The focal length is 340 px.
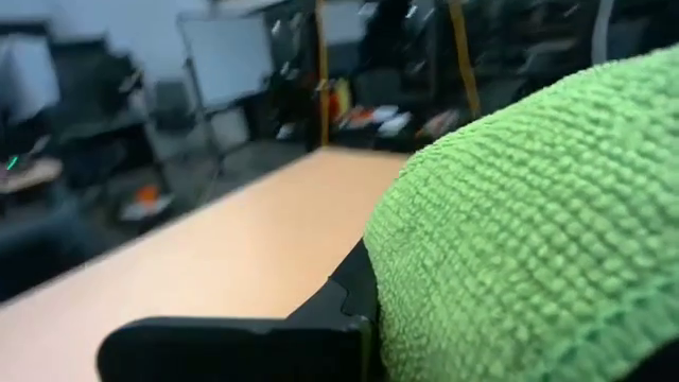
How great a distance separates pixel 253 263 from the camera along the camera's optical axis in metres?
0.94

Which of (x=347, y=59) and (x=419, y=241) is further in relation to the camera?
(x=347, y=59)

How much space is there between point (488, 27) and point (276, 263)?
10.402 feet

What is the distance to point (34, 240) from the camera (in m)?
2.19

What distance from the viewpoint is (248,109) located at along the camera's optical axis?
14.351ft

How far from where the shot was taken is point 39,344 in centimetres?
74.6

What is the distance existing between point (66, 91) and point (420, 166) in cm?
399.6

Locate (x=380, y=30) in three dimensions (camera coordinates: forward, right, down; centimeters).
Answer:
(355.3, 39.2, -170.8)

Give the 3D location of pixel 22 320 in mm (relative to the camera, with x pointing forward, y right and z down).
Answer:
(829, -779, 308)

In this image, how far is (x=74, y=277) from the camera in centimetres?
98.7

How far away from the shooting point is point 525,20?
9.654 ft

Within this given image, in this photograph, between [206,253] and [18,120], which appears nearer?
[206,253]

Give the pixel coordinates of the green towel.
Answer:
(446, 277)

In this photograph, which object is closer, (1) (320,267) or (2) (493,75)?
(1) (320,267)

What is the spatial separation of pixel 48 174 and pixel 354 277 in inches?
136.71

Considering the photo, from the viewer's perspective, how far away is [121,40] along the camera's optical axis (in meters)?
3.50

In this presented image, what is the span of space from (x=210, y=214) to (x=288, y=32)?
10.762 ft

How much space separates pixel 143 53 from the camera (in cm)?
364.9
